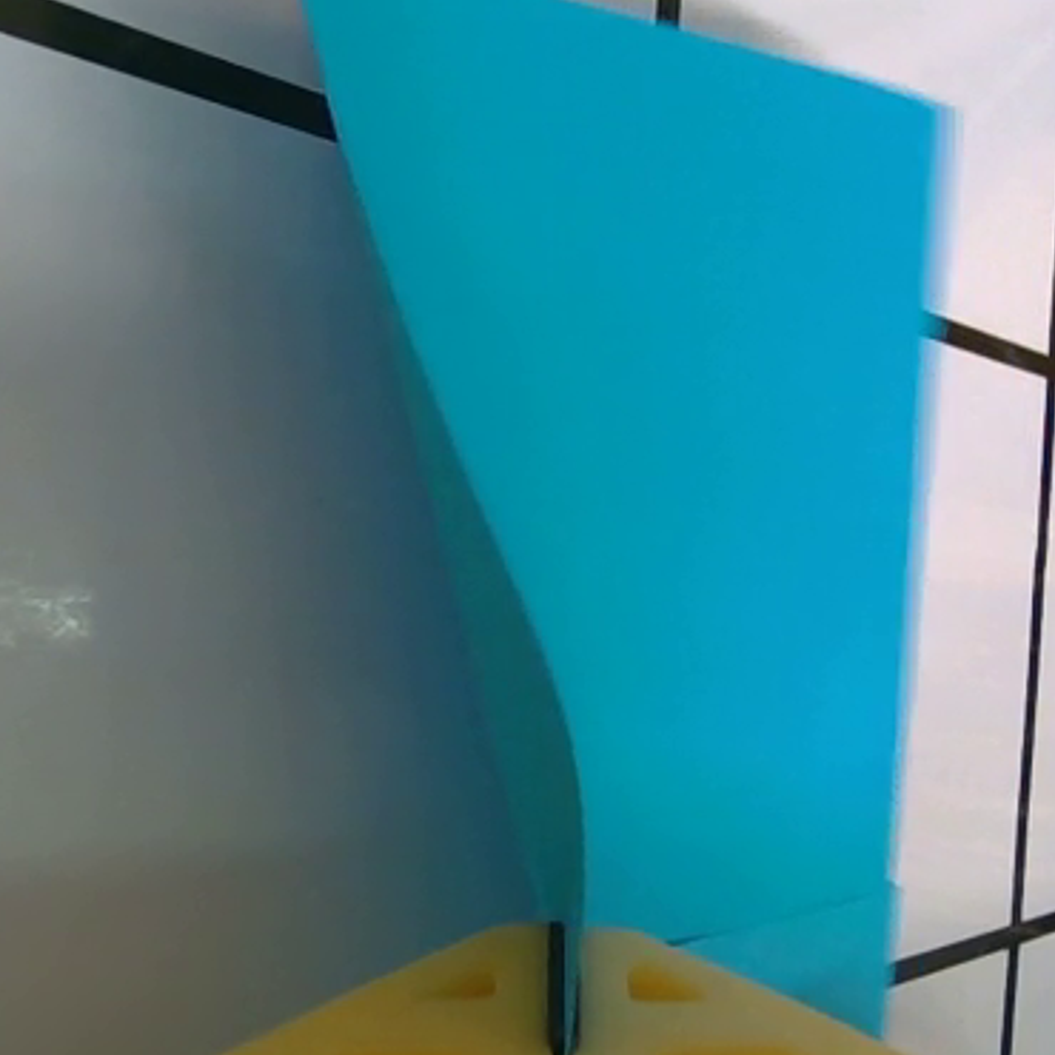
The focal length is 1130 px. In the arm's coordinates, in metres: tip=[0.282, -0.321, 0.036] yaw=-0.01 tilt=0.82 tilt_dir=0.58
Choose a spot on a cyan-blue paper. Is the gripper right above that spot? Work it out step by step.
Cyan-blue paper: at (651, 232)
Going straight down, the gripper lands at: (382, 903)
Gap right in the picture ~ 0.032 m
Gap up in the picture ~ 0.072 m
Picture right, in the arm's axes = (cos(yaw), sin(yaw)) = (cos(-0.01), sin(-0.01)) = (1.000, -0.010)
Picture up, in the arm's axes = (-sin(yaw), cos(yaw)) = (0.010, 1.000)
Move = gap right * picture right + gap up * picture up = 0.032 * (1.000, -0.010) + 0.072 * (0.010, 1.000) = (0.033, 0.072) m
New position = tip + move = (0.282, -0.321) + (0.033, 0.072) = (0.315, -0.249) m
Length of the move = sqrt(0.033**2 + 0.072**2) = 0.079 m
Lined up (within 0.02 m)? 0.079 >= 0.02, so no
